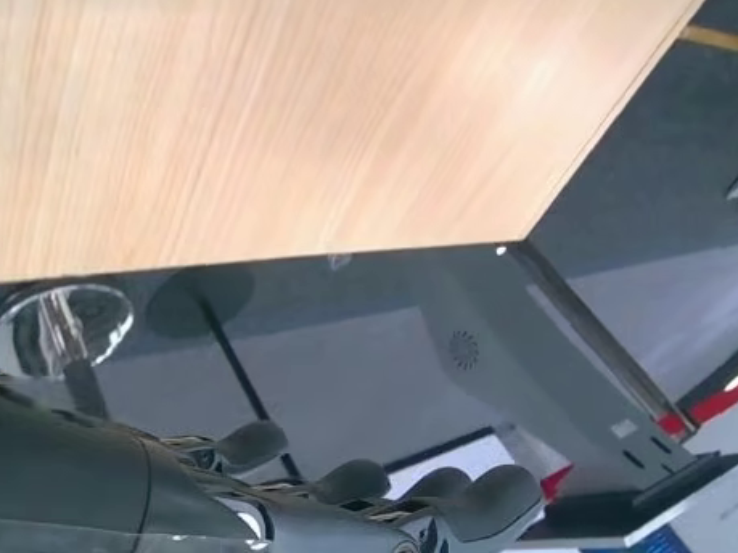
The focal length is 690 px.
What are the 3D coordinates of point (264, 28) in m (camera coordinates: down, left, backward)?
(-0.134, 0.057, -0.381)

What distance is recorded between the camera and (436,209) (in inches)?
23.67

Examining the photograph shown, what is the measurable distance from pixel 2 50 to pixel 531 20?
0.333 meters

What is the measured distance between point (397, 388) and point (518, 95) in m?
2.317

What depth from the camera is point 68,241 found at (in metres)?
0.414

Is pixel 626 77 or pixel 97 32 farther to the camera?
pixel 626 77

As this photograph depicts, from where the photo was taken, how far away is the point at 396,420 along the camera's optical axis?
3019mm

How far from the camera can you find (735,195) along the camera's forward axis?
324.1 centimetres

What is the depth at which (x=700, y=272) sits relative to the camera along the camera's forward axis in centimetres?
386.5

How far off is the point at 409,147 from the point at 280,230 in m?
0.113

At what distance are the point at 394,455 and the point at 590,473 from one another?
7.034ft

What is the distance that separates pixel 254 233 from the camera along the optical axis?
0.499 m

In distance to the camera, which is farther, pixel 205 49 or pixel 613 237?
pixel 613 237

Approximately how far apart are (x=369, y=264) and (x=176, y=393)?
2.230 ft

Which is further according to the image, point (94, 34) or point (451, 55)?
point (451, 55)

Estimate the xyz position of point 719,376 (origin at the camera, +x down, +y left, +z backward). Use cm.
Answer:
(88.4, -307.2, -599.9)

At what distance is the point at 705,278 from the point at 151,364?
10.948ft

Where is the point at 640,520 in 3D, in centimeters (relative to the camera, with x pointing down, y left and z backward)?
(41.0, -45.7, -114.1)

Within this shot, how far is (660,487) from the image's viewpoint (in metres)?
1.215

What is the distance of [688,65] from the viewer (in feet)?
7.335

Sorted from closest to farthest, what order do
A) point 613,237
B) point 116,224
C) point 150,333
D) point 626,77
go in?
point 116,224 → point 626,77 → point 150,333 → point 613,237

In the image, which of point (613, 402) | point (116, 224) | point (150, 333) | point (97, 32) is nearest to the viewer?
point (97, 32)

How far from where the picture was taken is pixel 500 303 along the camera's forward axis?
154.6 centimetres
